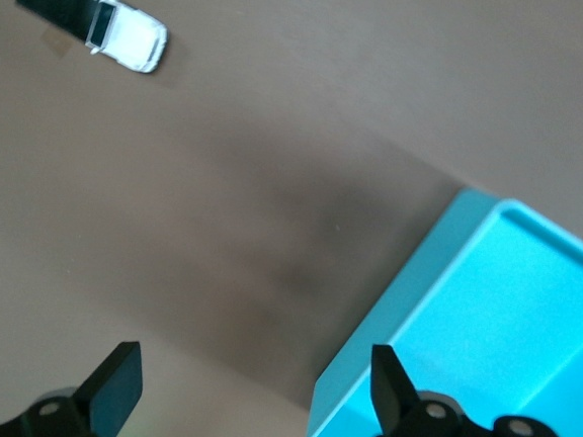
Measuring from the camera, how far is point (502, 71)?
37.0cm

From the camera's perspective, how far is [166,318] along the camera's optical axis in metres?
0.48

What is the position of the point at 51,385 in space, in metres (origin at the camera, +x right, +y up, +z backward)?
(-0.327, -0.228, -0.526)

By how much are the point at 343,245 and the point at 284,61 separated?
20.2cm

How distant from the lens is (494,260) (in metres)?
0.42

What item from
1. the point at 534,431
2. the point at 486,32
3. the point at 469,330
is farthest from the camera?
the point at 469,330

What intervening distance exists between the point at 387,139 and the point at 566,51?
178 mm

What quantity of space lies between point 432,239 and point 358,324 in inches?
5.33

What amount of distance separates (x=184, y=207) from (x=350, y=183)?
0.18 meters

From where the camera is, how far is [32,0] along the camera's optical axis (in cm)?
35.0

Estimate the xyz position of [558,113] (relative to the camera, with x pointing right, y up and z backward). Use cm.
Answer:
(25.7, 10.1, -37.7)

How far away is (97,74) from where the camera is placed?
0.40m

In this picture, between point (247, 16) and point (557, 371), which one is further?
point (557, 371)

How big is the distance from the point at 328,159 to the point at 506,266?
0.22 m

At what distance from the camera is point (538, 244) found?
16.18 inches

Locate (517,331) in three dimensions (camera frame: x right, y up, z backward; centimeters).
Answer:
(25.4, -12.7, -44.2)

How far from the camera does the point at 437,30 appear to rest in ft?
1.20

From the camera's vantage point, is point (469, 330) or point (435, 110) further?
point (469, 330)

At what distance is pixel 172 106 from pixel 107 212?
0.480 ft

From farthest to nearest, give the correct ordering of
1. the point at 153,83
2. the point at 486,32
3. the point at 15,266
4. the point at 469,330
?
the point at 15,266 > the point at 469,330 > the point at 153,83 > the point at 486,32

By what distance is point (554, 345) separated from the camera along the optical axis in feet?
1.46

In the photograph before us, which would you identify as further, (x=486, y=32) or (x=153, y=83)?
(x=153, y=83)

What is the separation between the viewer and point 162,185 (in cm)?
43.1
